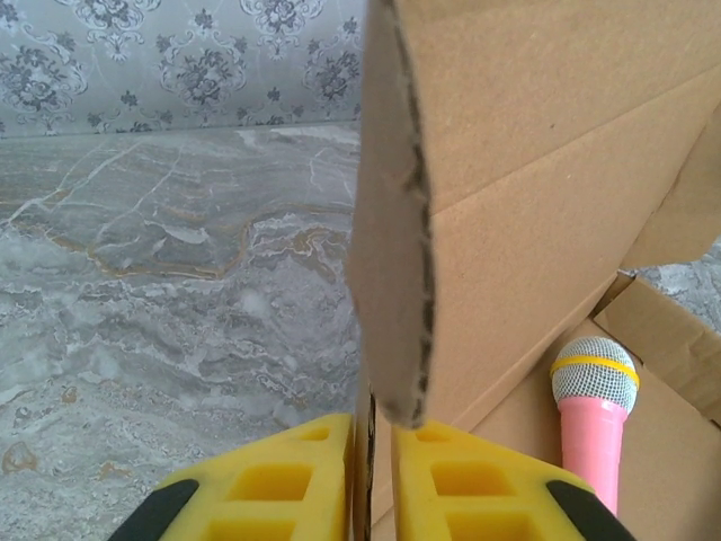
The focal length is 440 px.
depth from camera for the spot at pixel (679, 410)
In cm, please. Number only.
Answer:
32.5
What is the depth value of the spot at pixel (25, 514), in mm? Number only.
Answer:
202
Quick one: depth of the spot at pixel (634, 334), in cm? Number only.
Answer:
33.9
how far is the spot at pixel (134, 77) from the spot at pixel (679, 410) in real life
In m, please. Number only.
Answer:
0.477
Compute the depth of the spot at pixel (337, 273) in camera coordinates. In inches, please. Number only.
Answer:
12.7
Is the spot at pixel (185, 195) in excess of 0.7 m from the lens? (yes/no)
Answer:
No
